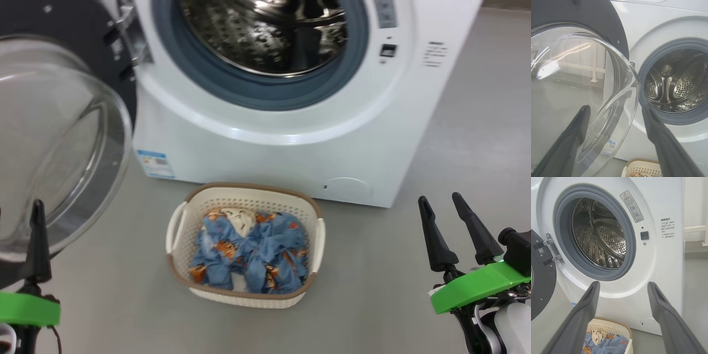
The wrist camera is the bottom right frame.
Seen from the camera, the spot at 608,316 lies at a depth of 60 centimeters.
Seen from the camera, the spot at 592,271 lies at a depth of 54 centimeters.
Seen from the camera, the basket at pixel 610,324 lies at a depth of 52 centimeters.
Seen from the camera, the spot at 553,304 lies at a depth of 98 centimeters.
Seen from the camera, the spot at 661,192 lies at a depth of 27 centimeters.
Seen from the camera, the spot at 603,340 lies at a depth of 49 centimeters.
